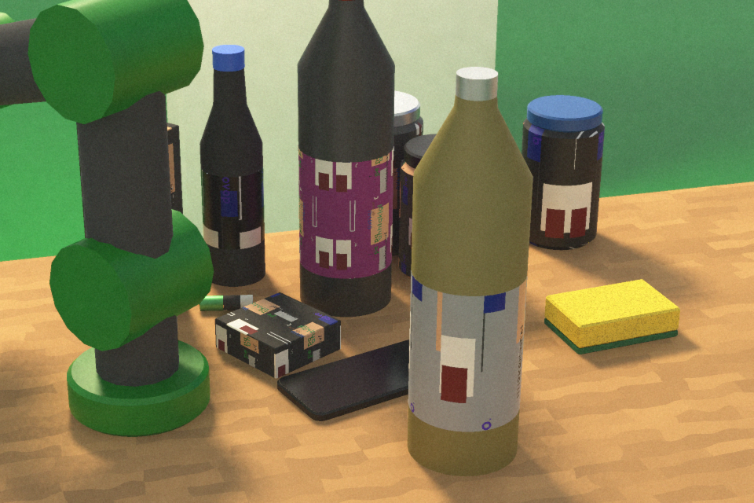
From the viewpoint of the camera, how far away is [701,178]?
139.71 inches

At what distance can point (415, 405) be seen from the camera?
45.59 inches

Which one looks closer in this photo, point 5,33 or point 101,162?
point 101,162

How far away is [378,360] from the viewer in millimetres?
1308

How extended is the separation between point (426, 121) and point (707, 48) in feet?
5.555

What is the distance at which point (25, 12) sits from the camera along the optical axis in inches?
189.69

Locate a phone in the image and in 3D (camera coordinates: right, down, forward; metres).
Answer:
(349, 383), at (-0.023, 0.112, 1.271)

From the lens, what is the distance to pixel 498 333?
1111 mm

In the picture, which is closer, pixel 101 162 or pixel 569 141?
pixel 101 162

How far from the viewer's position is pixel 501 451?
1.159 meters

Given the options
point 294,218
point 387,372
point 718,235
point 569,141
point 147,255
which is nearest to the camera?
point 147,255

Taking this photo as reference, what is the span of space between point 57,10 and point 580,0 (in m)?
4.108

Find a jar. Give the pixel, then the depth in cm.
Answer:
[564, 170], 150.4 cm

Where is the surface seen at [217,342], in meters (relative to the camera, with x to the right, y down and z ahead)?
(-0.143, 0.081, 1.338)

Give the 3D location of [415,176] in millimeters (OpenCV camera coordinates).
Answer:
(28, -55, 1092)

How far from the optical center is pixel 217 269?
1.455 m

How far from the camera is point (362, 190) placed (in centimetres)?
135.2

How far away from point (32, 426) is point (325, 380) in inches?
9.68

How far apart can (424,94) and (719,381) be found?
1877 mm
